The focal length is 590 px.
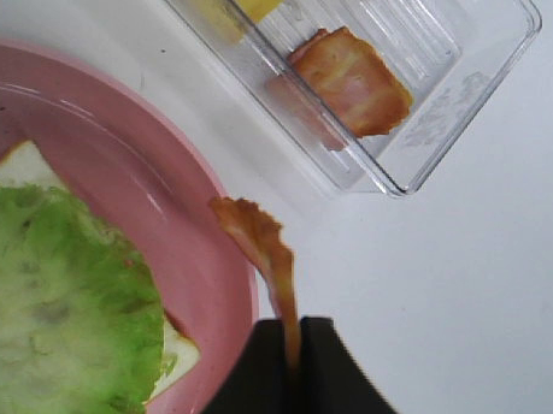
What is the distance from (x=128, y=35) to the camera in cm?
26.7

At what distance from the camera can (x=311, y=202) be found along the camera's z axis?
297 mm

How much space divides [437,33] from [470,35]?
0.023 metres

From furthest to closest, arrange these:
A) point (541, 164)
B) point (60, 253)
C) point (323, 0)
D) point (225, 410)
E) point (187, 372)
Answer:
point (541, 164), point (323, 0), point (187, 372), point (60, 253), point (225, 410)

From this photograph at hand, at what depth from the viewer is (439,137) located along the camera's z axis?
281mm

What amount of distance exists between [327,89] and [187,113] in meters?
0.071

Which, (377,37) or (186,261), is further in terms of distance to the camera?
(377,37)

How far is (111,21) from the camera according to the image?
26.5 cm

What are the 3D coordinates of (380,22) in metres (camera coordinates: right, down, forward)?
(0.056, -0.100, 0.322)

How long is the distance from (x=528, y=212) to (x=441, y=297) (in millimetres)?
83

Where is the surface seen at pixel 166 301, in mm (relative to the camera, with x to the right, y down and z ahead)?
(-47, 40, 255)

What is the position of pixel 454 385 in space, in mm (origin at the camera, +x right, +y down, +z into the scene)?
(97, 97, 322)

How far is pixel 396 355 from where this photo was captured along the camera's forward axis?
309mm

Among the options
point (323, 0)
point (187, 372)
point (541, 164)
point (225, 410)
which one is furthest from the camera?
point (541, 164)

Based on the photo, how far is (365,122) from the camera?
24.0cm

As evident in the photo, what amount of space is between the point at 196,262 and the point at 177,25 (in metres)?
0.111

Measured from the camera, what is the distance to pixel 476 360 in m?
0.330

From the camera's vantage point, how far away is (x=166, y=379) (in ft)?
0.759

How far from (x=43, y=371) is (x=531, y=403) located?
268 millimetres

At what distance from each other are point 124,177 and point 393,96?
115 mm

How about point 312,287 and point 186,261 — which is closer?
point 186,261

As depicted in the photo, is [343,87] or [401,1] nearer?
[343,87]

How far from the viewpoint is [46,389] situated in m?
0.215
